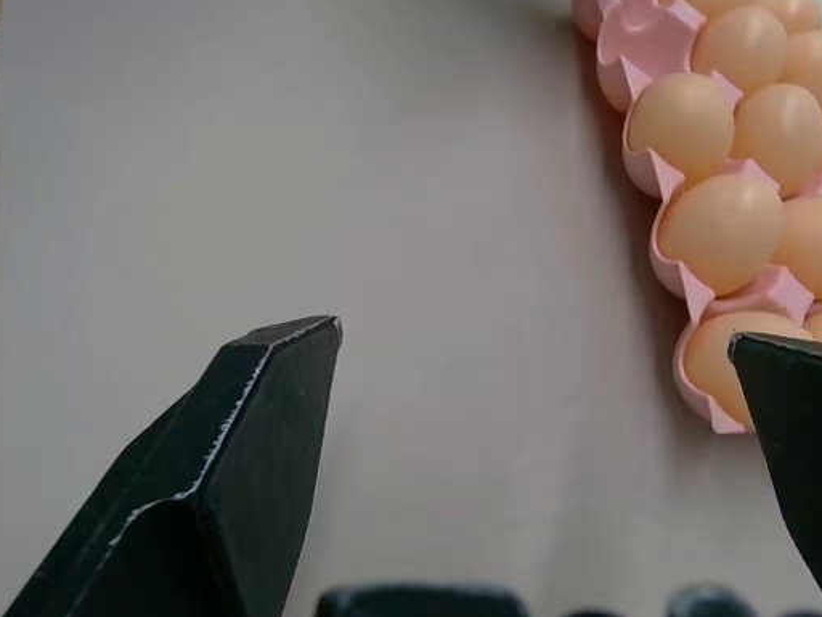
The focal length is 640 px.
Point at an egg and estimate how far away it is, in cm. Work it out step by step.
Pixel: (720, 228)
Endpoints: (690, 271), (759, 178)
Apparent size = √((759 − 690)² + (271 − 178)²) = 116 px
Real size ≈ 4.0 cm
Depth = focal length × real size / apparent size = 640 × 4.0 / 116 = 22.1 cm
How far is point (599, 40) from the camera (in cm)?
26.2
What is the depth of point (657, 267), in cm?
22.9
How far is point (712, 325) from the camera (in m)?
0.211
